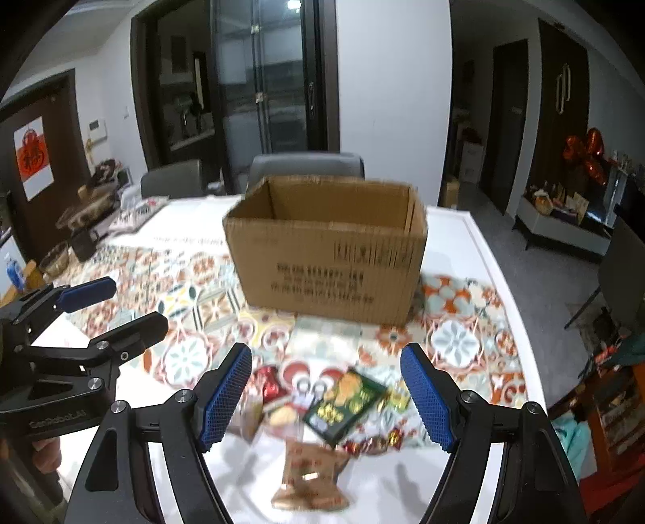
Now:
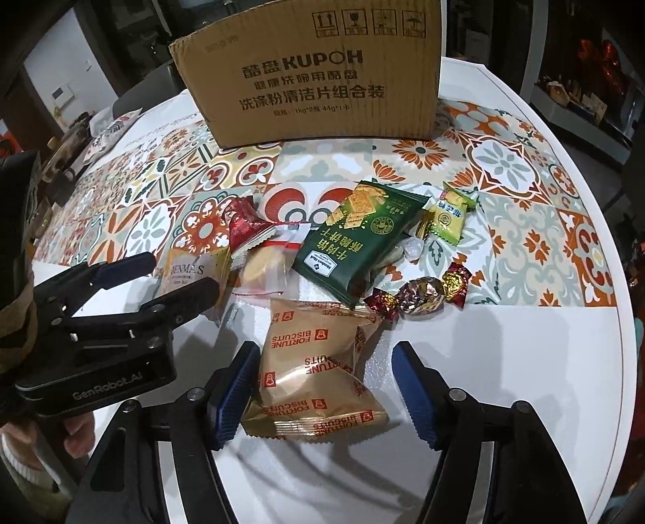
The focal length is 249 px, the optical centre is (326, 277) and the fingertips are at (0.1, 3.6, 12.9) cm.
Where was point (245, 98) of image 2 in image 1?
[275, 283]
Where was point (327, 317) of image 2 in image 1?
[321, 453]
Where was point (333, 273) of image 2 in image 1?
[325, 431]
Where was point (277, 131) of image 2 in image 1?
[294, 307]
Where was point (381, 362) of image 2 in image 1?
[347, 476]
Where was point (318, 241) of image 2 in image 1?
[318, 409]
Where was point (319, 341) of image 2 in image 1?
[316, 466]
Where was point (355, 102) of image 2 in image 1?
[353, 303]
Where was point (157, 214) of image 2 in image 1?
[193, 346]
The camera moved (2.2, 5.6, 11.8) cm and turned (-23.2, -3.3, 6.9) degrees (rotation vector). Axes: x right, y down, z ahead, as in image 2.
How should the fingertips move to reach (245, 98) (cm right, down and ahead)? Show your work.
Same point in image 1: (275, 283)
Lens distortion: too large to triangulate
Estimated depth ≈ 18.1 cm
Right of the camera ≈ -7.6 cm
Down from the camera ≈ -16.9 cm
Offset = (right, down, depth) - fingertips = (-7.6, -16.9, 18.1) - (0.1, 3.6, 12.9) = (-7.7, -20.5, 5.2) cm
Between the fingers? no
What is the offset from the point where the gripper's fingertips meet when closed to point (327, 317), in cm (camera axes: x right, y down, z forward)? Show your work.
Same point in image 1: (321, 453)
Lens distortion: too large to triangulate
Estimated depth ≈ 11.9 cm
Right of the camera = (x - centre x) × depth / focal length = (327 - 326) × 11.9 / 249 = 0.0 cm
Down from the camera = (y - centre y) × depth / focal length = (317 - 277) × 11.9 / 249 = 1.9 cm
Offset = (right, down, depth) - fingertips = (0.0, 1.9, 11.9) - (0.1, 3.6, 12.9) = (-0.1, -1.7, -1.0) cm
Between the fingers? no
